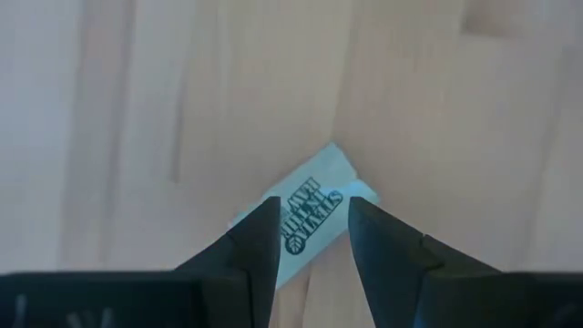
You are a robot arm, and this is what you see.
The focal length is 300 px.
**What's the camera's distance to the single packet seen at <310, 217> (centimeters)? Digits only.**
12.7

**Give me the range from the camera to the spot at pixel <179, 153>. Use centimeters. Digits only.**
13.5

**Say the depth of the spot at pixel <382, 312>. Use centimeters. Digits only.**
8.4

**is the camera less than 10 cm away from the spot at pixel <260, 286>**
yes

**Tell me how far into the scene the spot at pixel <301, 46> sits, measured from the camera. Use centimeters. Digits only.**
12.9

